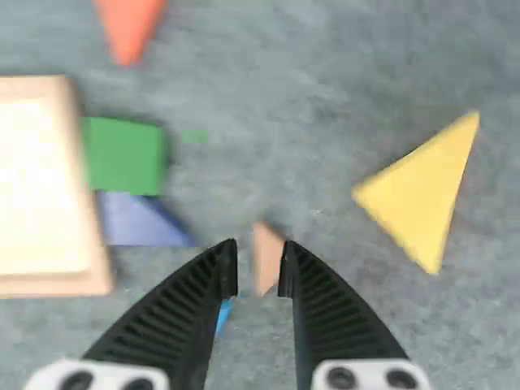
Horizontal move in the image needed to bring the tan triangle at pixel x=270, y=243 to the blue triangle at pixel x=134, y=219: left.
The photo shows the tan triangle at pixel x=270, y=243, relative to the green square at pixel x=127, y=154, on the right.
Horizontally in the image, the blue triangle at pixel x=134, y=219 is, relative to the yellow triangle at pixel x=410, y=197, to the left.
In the image, the yellow triangle at pixel x=410, y=197 is, relative to the red triangle at pixel x=128, y=20, on the right.
